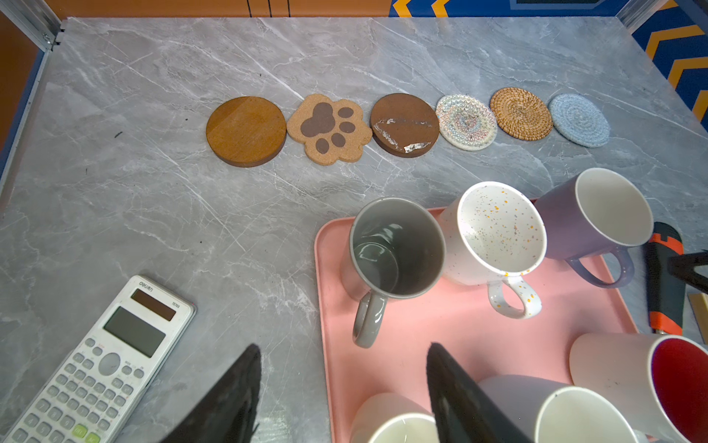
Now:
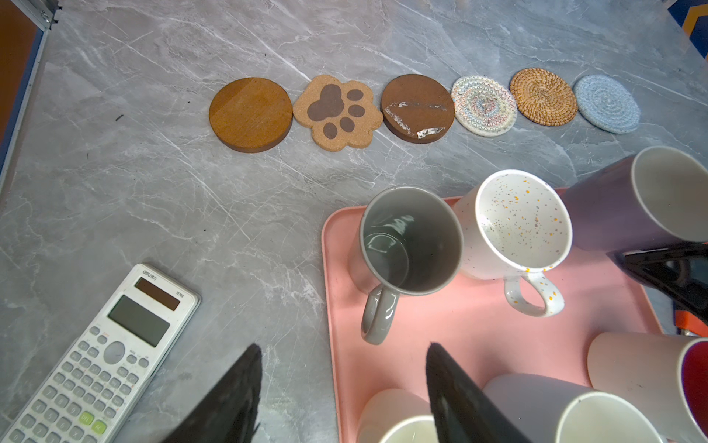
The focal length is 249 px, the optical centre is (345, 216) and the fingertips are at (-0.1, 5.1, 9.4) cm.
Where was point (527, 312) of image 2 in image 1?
[509, 315]
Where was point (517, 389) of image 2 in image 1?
[505, 389]
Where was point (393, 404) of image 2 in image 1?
[384, 408]
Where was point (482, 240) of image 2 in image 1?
[464, 247]
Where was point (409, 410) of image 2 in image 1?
[398, 411]
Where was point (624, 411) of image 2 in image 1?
[598, 404]
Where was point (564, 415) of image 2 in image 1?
[542, 409]
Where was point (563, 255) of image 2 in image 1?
[539, 260]
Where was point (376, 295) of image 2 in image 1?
[366, 301]
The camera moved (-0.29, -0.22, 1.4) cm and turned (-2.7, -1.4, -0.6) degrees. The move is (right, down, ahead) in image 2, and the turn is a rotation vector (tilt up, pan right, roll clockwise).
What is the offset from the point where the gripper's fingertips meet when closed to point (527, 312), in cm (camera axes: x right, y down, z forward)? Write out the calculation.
In image 1: (509, 315)
Lens distortion: small
Without the rotation = (509, 315) rotated by (2.7, 1.4, 0.6) degrees = (514, 305)
Parallax in x = 514 − 527 = -13 px
Pixels from centre = 514 − 345 = 169 px
Depth = (focal length × move right − pixels from centre × move ahead) / parallax = (249 × (-0.29) − 169 × 1.4) / (-13) = (-72.21 − 236.6) / (-13) = -308.81 / (-13) = 23.8 cm
Right of the camera ≈ 17.5 cm
Down from the camera ≈ 8.6 cm
Offset = (right, down, depth) − fingertips = (17.5, 8.6, 23.8) − (-0.1, 5.1, 9.4) = (17.6, 3.5, 14.4) cm
Between the fingers? no
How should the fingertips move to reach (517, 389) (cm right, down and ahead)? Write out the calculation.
In image 1: (505, 389)
Lens distortion: small
Without the rotation = (505, 389) rotated by (2.7, 1.4, 0.6) degrees = (507, 376)
Parallax in y = 376 − 389 = -13 px
Pixels from centre = 376 − 216 = 160 px
Depth = (focal length × move down − pixels from centre × move ahead) / parallax = (249 × (-0.22) − 160 × 1.4) / (-13) = (-54.78 − 224) / (-13) = -278.78 / (-13) = 21.4 cm
Right of the camera ≈ 14.8 cm
Down from the camera ≈ 13.9 cm
Offset = (right, down, depth) − fingertips = (14.8, 13.9, 21.4) − (-0.1, 5.1, 9.4) = (14.9, 8.8, 12.0) cm
Between the fingers? no
